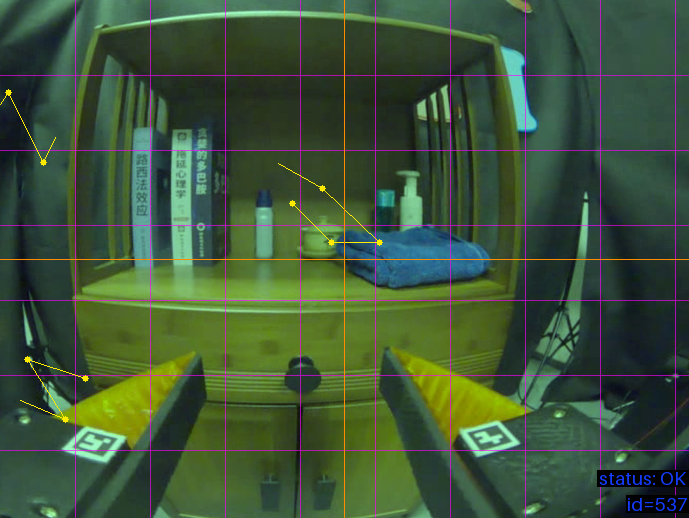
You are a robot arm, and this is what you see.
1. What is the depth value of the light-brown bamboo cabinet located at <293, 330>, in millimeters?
About 360 millimeters
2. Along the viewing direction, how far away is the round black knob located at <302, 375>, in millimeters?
About 350 millimeters
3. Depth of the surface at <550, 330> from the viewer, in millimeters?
About 1156 millimeters
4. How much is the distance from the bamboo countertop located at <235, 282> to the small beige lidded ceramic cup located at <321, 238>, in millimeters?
About 215 millimeters
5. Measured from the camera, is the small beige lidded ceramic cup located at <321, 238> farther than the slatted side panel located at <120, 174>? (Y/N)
Y
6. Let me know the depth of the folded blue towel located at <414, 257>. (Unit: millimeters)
About 417 millimeters
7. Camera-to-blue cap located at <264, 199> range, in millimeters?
About 600 millimeters
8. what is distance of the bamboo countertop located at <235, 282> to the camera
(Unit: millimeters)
About 430 millimeters
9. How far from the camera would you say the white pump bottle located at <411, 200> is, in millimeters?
About 647 millimeters
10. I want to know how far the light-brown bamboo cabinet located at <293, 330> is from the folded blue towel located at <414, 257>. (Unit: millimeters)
About 174 millimeters
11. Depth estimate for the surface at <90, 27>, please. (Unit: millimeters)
About 464 millimeters
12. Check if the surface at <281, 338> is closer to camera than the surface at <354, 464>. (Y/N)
Y
